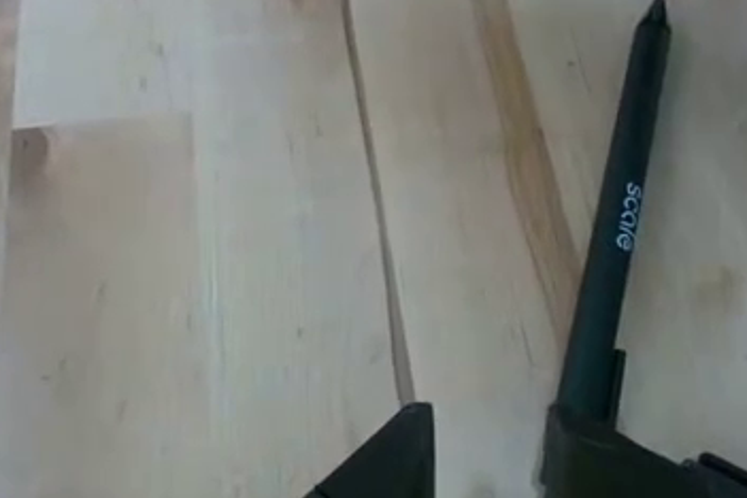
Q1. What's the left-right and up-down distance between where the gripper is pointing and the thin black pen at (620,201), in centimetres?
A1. 3.6 cm to the right / 2.3 cm up.

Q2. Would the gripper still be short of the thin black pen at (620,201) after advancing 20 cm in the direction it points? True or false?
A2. False.

